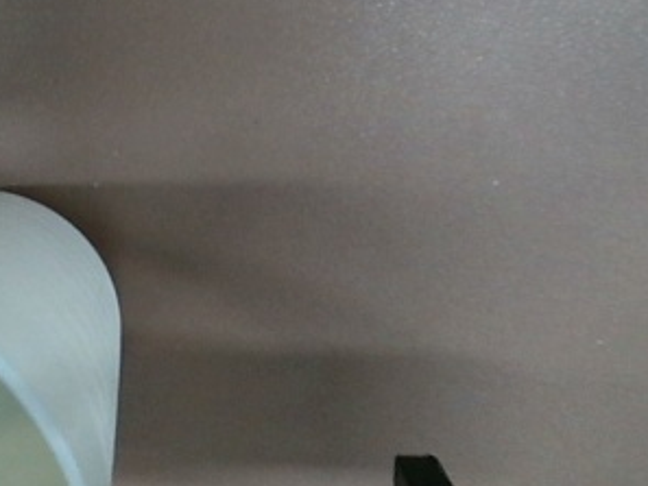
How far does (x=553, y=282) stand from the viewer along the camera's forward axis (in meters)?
0.18

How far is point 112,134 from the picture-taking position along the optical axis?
0.17 metres

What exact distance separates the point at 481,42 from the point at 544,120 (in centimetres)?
2.0

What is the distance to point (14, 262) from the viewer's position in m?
0.12

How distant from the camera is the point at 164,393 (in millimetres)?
182

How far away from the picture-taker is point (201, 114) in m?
0.17

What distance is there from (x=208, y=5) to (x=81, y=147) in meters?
0.04

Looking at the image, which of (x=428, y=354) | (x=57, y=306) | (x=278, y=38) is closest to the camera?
(x=57, y=306)

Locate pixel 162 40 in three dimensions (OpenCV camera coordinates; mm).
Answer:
(-32, -40, 161)

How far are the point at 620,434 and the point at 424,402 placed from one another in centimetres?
4.2

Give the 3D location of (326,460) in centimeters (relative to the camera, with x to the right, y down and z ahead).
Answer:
(0.0, 4.7, 18.9)

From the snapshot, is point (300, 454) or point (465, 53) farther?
point (300, 454)

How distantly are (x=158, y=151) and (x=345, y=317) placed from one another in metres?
0.05

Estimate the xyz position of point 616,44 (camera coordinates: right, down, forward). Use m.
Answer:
(0.056, -0.039, 0.169)

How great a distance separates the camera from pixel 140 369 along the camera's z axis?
0.590 feet

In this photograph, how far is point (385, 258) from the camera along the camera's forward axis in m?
0.18

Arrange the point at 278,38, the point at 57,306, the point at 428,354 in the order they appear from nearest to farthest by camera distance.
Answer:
the point at 57,306 → the point at 278,38 → the point at 428,354

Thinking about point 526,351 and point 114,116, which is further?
point 526,351

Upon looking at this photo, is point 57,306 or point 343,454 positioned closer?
point 57,306

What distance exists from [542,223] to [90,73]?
0.314ft

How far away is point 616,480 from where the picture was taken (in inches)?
7.68

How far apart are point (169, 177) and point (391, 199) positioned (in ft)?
0.15

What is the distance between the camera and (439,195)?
0.573ft
